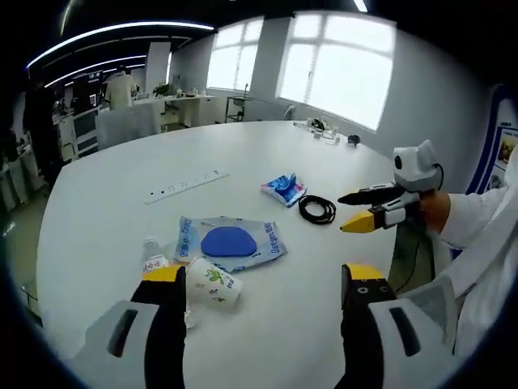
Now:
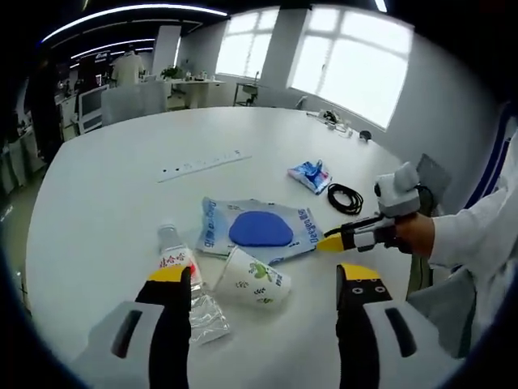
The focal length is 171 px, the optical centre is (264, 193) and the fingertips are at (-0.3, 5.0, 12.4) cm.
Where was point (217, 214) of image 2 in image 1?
[192, 230]
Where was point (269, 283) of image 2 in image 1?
[221, 285]
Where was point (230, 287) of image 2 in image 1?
[191, 287]
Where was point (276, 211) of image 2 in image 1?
[243, 225]
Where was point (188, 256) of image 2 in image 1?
[164, 264]
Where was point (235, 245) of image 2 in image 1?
[205, 255]
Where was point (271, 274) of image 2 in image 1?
[224, 278]
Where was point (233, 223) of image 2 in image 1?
[204, 237]
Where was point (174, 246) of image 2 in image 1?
[153, 256]
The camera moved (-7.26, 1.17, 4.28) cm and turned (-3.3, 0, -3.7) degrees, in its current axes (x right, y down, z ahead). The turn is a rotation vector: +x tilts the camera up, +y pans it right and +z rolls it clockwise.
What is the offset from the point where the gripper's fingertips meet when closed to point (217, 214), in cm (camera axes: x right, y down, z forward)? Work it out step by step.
In image 1: (192, 230)
Lens distortion: too large to triangulate
Estimated depth: about 28.5 cm
Right of the camera = (x - centre x) * depth / focal length = (217 - 264) * 28.5 / 171 = -7.8 cm
Down from the camera = (y - centre y) * depth / focal length = (214 - 193) * 28.5 / 171 = 3.5 cm
From the fingertips = (right, down, depth) - fingertips = (-7.8, 3.5, 28.5) - (-0.3, 5.0, 12.4) = (-7.5, -1.5, 16.1) cm
Between the fingers? no
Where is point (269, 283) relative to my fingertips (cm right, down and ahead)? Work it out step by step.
In image 1: (221, 285)
Lens distortion: too large to triangulate
Estimated depth: about 17.2 cm
Right of the camera: about 0.7 cm
Down from the camera: about 10.0 cm
From the fingertips = (right, down, depth) - fingertips = (0.7, 10.0, 17.2) - (-0.3, 5.0, 12.4) = (1.0, 5.0, 4.8) cm
Between the fingers? no
